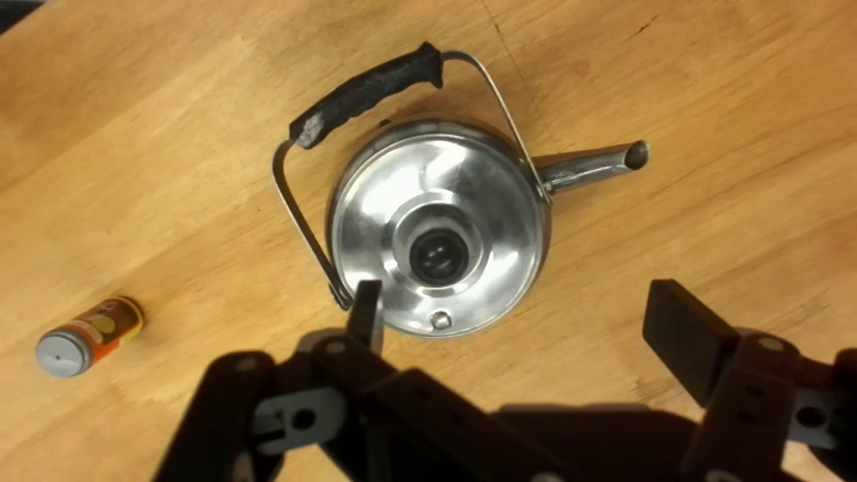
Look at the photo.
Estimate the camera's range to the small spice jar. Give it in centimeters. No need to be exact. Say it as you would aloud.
twenty-seven centimetres

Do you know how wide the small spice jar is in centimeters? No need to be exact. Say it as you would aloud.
three centimetres

